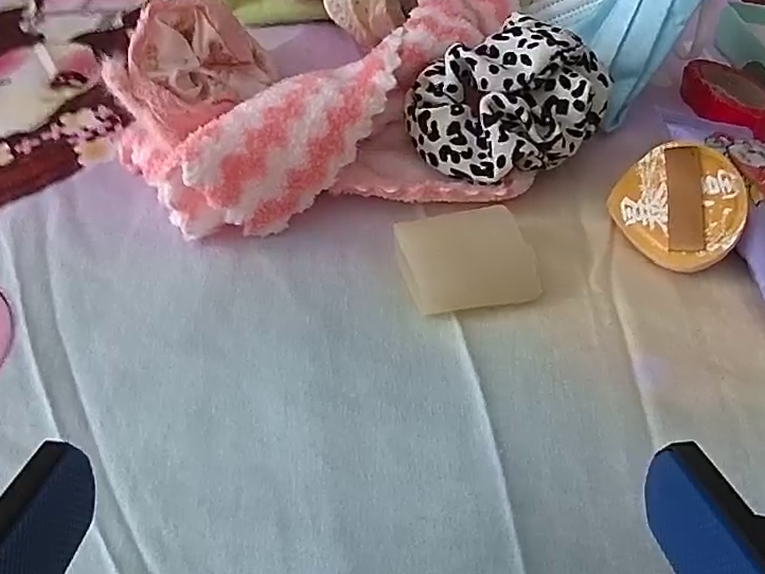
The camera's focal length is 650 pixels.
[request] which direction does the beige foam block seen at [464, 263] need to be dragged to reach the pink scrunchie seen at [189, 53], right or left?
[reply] Left.
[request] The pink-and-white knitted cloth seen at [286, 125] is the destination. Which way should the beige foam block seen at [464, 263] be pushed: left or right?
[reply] Left.
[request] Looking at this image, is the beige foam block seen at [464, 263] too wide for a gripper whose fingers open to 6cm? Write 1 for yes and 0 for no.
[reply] 0
